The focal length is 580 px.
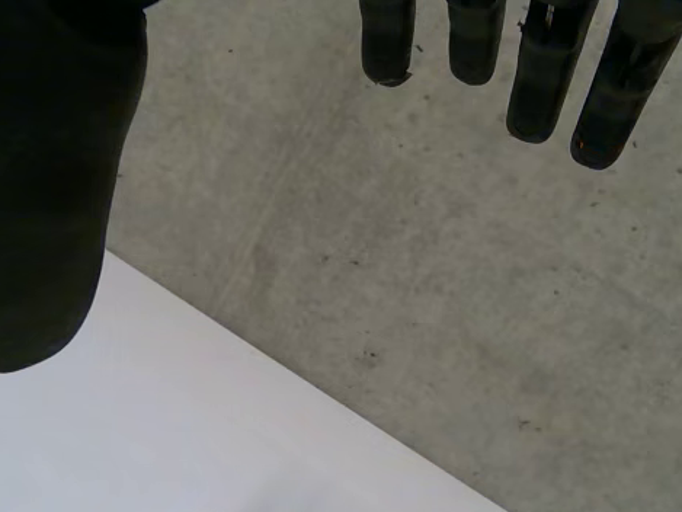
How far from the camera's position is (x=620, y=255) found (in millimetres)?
633

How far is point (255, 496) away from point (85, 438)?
147mm

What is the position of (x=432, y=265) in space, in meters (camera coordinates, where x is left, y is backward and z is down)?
(-0.111, -0.693, 0.012)

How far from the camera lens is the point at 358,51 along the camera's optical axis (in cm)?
69.6

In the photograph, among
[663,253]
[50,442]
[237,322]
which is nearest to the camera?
[50,442]

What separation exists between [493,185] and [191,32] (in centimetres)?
43.0

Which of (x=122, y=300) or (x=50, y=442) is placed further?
(x=122, y=300)

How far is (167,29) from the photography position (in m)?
0.76

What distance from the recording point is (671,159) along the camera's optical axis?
0.61 metres

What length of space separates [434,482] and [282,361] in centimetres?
24.5

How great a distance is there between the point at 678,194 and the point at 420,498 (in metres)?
0.44

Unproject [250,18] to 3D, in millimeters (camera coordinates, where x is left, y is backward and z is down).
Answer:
(111, -729, -295)

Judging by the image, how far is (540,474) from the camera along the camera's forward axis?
678mm

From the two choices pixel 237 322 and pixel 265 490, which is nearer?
pixel 265 490

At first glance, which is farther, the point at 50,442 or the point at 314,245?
the point at 314,245

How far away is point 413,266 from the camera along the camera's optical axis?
69.9 cm

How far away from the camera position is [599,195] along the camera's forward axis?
24.97 inches

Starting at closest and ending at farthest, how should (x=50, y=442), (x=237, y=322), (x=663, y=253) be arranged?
(x=50, y=442) → (x=663, y=253) → (x=237, y=322)

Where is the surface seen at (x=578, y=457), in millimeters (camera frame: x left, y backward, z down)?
(-285, -664, 242)

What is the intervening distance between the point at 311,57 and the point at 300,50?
1.8cm

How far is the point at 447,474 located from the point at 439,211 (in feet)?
1.07

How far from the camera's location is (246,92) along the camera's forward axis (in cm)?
73.9

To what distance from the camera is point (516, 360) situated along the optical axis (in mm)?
675
